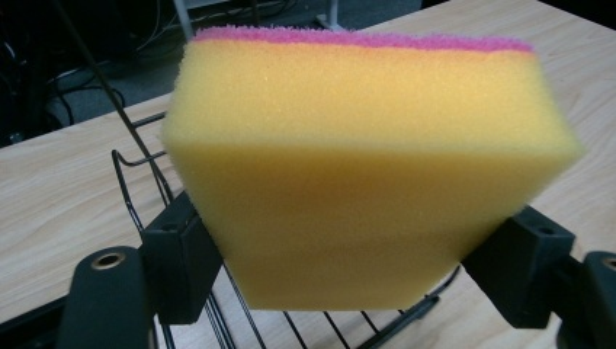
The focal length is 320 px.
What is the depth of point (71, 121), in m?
1.292
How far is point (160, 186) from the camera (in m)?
0.242
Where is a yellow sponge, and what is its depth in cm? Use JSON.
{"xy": [363, 175], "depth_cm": 5.0}
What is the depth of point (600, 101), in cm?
32.4
